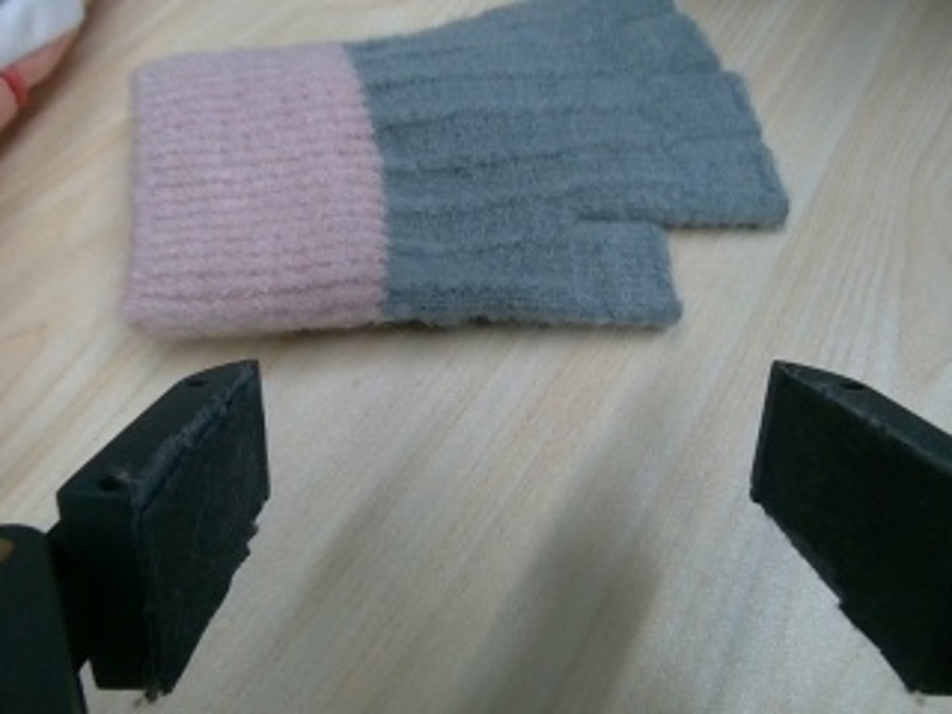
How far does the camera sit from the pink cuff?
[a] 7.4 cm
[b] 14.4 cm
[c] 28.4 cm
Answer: [b]
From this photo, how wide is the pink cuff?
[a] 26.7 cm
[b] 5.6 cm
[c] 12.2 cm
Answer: [b]
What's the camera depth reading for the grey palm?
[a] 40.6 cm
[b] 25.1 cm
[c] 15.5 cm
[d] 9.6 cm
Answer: [c]
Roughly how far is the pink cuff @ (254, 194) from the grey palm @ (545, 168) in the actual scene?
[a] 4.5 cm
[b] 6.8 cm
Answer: [b]
